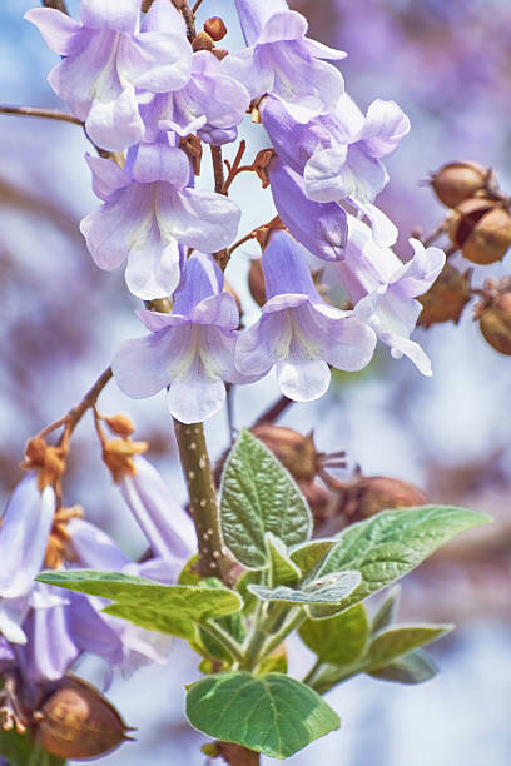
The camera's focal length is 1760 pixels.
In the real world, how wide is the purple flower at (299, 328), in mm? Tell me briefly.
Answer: The purple flower at (299, 328) is roughly 53 millimeters across.
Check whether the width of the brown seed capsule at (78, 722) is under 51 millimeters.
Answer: Yep.
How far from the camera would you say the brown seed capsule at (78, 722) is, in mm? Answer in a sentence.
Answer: The brown seed capsule at (78, 722) appears at a camera distance of 651 millimeters.
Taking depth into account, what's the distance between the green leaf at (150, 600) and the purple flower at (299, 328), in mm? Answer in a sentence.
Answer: The purple flower at (299, 328) lies at a distance from the green leaf at (150, 600) of about 102 millimeters.
